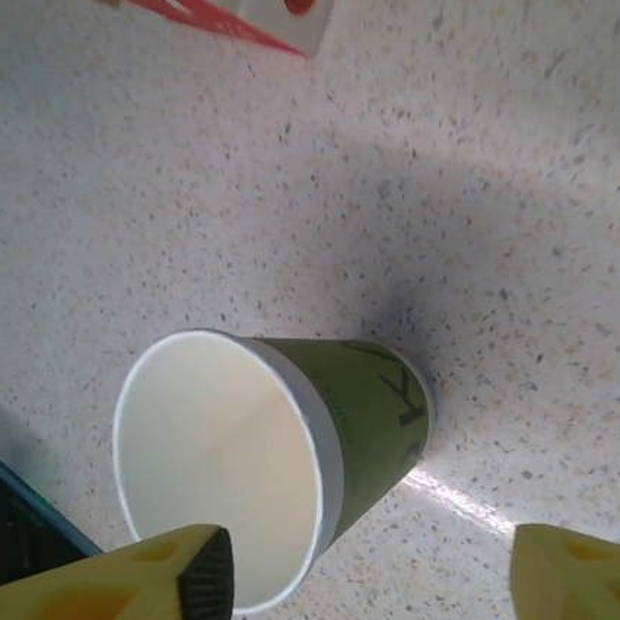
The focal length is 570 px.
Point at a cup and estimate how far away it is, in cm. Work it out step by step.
Position in the image: (336, 439)
Opposite edges: (159, 341), (349, 524)
Apparent size = √((349 - 159)² + (524 - 341)²) = 264 px
Physical size ≈ 8.1 cm
Distance from the camera = focal length · physical size / apparent size = 570 · 8.1 / 264 = 17.5 cm
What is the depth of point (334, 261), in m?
0.274
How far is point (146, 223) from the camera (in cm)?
34.0
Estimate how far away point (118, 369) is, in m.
0.363
